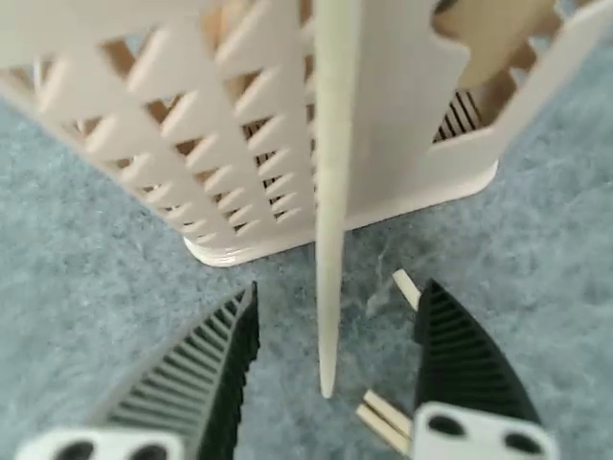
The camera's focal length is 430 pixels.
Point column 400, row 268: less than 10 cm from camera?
Nope.
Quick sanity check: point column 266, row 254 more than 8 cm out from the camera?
Yep.
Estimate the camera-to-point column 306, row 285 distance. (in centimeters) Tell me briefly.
Looks like 17.3 cm.
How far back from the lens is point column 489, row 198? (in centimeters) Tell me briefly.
Maybe 17.4 cm.
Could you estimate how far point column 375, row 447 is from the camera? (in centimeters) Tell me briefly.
About 15.8 cm.
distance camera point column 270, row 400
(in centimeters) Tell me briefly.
It's 16.5 cm away.
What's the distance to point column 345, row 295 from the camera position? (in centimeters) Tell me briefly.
Depth: 17.1 cm.
